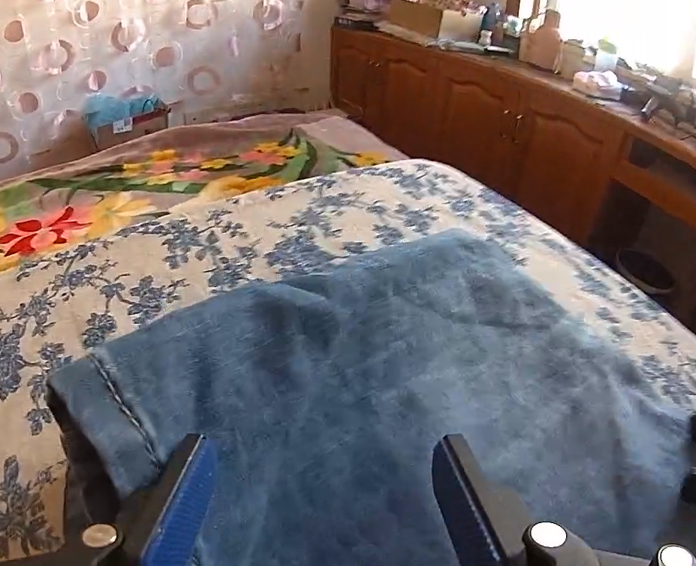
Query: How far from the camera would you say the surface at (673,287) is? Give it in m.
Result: 1.274 m from the camera.
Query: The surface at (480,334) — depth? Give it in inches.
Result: Looks like 8.8 in.
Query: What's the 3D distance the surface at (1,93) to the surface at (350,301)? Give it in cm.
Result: That's roughly 191.6 cm.
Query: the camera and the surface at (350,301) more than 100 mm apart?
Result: yes
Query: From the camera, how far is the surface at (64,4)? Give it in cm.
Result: Approximately 129.7 cm.
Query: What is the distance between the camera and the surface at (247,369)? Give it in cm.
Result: The depth is 17.5 cm.
